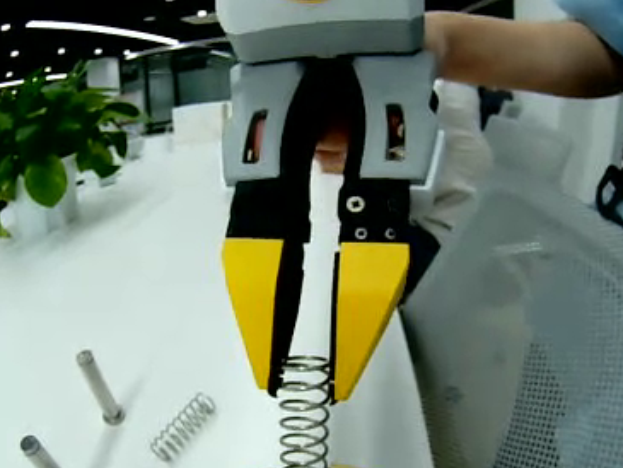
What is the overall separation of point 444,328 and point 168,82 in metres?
6.115

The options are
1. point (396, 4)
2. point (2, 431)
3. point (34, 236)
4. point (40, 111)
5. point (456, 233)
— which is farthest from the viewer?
point (34, 236)

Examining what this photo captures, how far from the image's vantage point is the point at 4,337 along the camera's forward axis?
10.77 inches

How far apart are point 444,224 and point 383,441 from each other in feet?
2.755

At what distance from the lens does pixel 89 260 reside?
0.432 metres

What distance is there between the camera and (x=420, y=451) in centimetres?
18.9

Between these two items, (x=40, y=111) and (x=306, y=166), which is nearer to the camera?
(x=306, y=166)

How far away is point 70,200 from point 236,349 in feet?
1.712

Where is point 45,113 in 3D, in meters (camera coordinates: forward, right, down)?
(0.435, -0.405, -0.213)

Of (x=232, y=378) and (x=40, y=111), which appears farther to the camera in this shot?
(x=40, y=111)

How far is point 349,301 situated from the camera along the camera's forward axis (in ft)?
0.333

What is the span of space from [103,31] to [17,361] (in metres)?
6.337

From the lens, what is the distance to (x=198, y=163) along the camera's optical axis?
38.69 inches

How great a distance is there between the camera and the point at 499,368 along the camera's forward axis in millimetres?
213

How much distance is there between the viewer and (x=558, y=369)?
170 millimetres

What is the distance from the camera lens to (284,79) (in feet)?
0.461

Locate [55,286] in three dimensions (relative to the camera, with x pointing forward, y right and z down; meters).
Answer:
(0.371, -0.321, 0.051)
